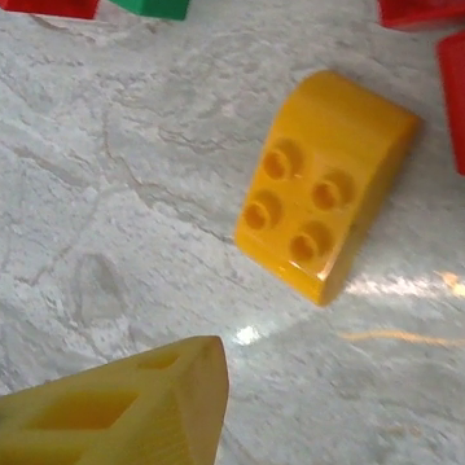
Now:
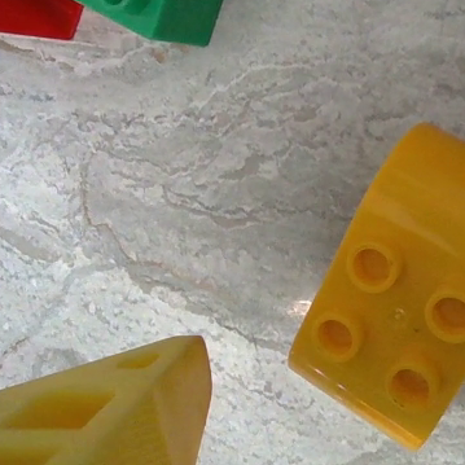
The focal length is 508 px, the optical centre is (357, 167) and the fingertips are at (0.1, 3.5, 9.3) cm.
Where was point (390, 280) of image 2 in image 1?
[287, 175]
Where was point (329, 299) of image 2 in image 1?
[253, 193]
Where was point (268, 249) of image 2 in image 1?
[230, 169]
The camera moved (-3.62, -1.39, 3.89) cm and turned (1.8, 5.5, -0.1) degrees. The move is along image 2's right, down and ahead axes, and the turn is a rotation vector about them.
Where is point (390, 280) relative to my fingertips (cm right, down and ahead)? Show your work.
Same point in image 1: (287, 175)
Lens distortion: small
With the camera's turn undone = (287, 175) rotated by (-1.8, -5.5, 0.1) degrees = (236, 191)
Shift in x = 236 - 390 = -154 px
Pixels from centre = 236 - 357 = -121 px
Depth = (focal length · move right - pixels from centre · move ahead) / shift = (508 · (-3.62) - (-121) · 3.89) / (-154) = (-1838.96 - (-470.69)) / (-154) = -1368.27 / (-154) = 8.9 cm
Right of the camera = (x - centre x) · depth / focal length = (390 - 357) · 8.9 / 508 = 0.6 cm
Down from the camera = (y - centre y) · depth / focal length = (280 - 167) · 8.9 / 508 = 2.0 cm
From the fingertips = (right, down, depth) - fingertips = (0.6, 2.0, 8.9) - (0.1, 3.5, 9.3) = (0.5, -1.5, -0.4) cm
Between the fingers? maybe
